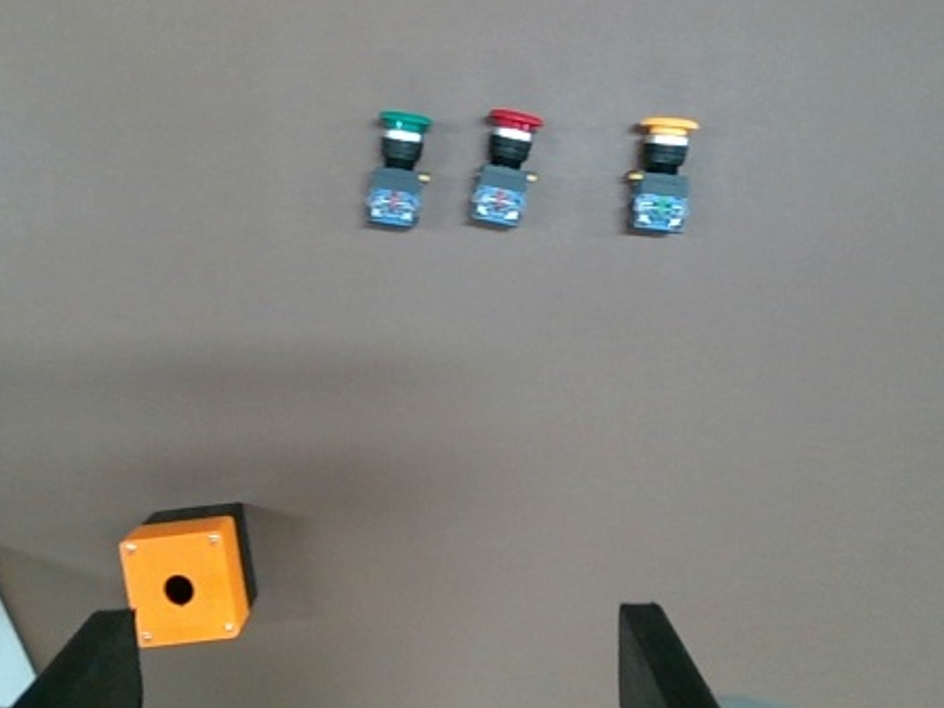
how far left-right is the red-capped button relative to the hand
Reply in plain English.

To line the gripper up with the red-capped button, it needs to move 6.6 cm to the right.

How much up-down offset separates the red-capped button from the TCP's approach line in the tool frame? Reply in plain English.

Relative to where the jaws point in the wrist view, the red-capped button is 15.2 cm up.

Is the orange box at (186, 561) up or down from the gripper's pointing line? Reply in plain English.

In the gripper frame, the vertical direction toward the orange box at (186, 561) is down.

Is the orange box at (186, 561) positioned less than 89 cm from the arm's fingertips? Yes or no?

yes

